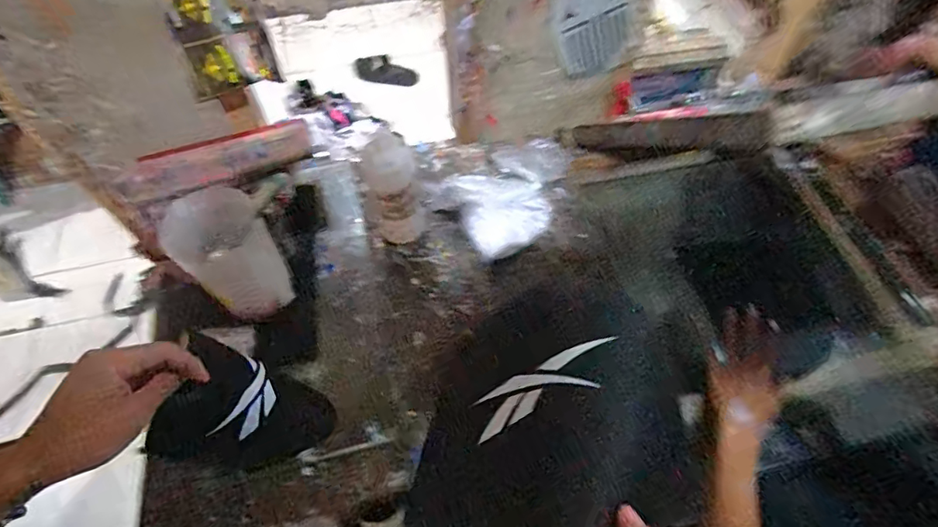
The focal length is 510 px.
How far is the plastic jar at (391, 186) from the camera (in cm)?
88.0
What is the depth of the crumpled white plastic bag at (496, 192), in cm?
96.7
